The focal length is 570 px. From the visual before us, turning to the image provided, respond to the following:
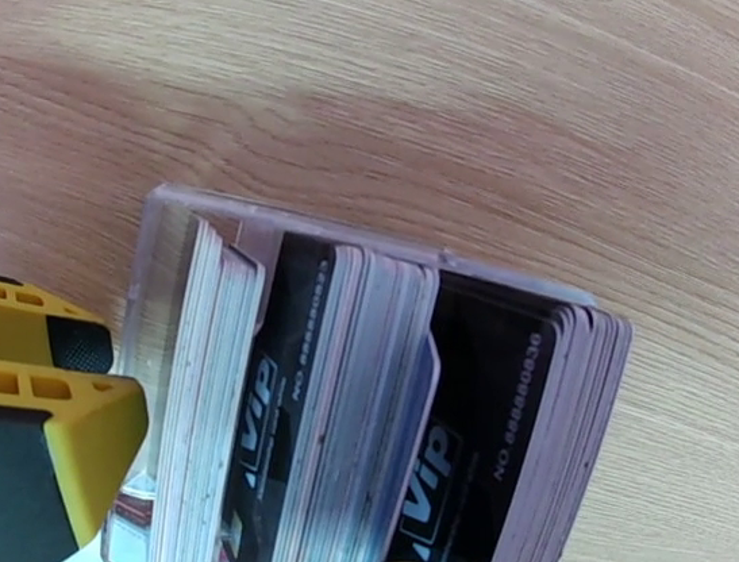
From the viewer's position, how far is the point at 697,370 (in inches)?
6.79

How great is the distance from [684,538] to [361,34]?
0.215 metres

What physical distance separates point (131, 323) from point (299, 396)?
0.289 ft

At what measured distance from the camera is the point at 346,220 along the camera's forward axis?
16.9 centimetres

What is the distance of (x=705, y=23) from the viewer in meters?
0.164

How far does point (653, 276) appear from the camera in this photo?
0.558 ft

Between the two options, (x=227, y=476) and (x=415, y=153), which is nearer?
(x=227, y=476)

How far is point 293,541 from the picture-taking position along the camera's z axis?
0.345 ft

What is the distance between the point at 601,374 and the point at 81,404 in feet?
0.338

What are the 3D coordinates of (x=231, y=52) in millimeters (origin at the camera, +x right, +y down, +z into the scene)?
(-43, -73, 165)

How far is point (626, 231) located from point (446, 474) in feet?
0.353

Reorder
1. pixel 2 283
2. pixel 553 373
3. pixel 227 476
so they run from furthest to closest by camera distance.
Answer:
pixel 2 283 > pixel 227 476 > pixel 553 373

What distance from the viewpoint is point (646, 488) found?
0.175 meters

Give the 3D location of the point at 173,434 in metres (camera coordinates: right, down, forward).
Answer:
(-0.042, 0.033, 0.114)

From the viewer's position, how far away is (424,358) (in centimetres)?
10.4

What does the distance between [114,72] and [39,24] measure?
1.70 inches

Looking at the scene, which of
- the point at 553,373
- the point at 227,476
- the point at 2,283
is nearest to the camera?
the point at 553,373

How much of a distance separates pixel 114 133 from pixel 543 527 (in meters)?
0.165

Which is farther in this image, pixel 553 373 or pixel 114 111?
pixel 114 111

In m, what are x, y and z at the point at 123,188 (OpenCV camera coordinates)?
(-0.078, -0.030, 0.168)

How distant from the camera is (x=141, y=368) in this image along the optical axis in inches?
6.63

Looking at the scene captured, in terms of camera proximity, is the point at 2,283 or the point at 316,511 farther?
the point at 2,283

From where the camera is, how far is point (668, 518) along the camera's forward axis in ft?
0.578
